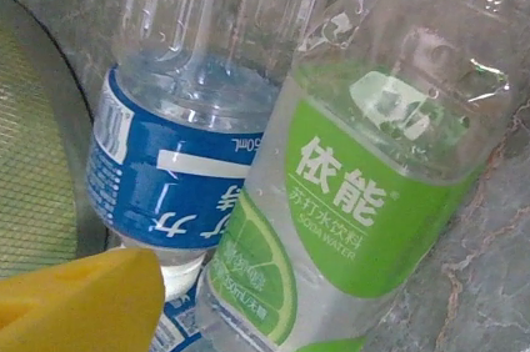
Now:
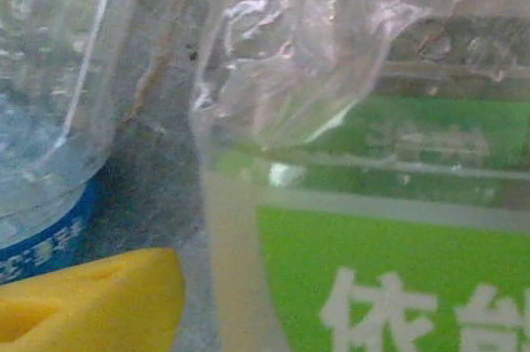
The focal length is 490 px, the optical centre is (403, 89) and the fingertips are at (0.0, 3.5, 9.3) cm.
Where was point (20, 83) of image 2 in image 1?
[256, 60]
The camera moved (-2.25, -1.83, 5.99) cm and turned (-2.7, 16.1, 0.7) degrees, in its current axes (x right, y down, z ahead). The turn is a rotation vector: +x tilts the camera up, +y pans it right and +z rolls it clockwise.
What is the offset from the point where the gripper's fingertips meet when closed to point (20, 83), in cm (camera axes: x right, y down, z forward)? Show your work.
In image 1: (256, 60)
Lens distortion: small
Corrected for the turn = (256, 60) rotated by (2.7, -16.1, -0.7) degrees = (86, 34)
Parallax in x = 86 - 20 = 66 px
Pixels from centre = 86 - 403 = -317 px
Depth = (focal length × move right - pixels from centre × move ahead) / parallax = (490 × (-2.25) - (-317) × 5.99) / 66 = (-1102.5 - (-1898.83)) / 66 = 796.33 / 66 = 12.1 cm
Right of the camera ≈ -9.6 cm
Down from the camera ≈ -0.2 cm
From the fingertips = (right, down, depth) - fingertips = (-9.6, -0.2, 12.1) - (0.0, 3.5, 9.3) = (-9.6, -3.7, 2.8) cm
Between the fingers? no
